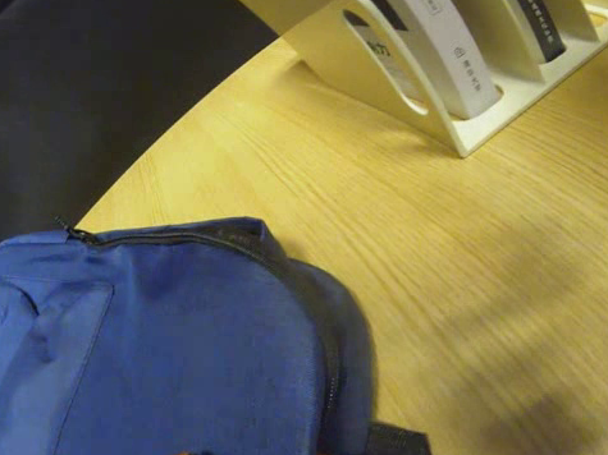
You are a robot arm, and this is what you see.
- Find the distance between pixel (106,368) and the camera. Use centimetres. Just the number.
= 18.7
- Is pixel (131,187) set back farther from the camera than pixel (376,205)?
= yep
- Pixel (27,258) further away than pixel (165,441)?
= yep
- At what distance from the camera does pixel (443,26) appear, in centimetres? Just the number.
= 19.3
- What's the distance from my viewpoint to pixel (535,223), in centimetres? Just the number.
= 20.6
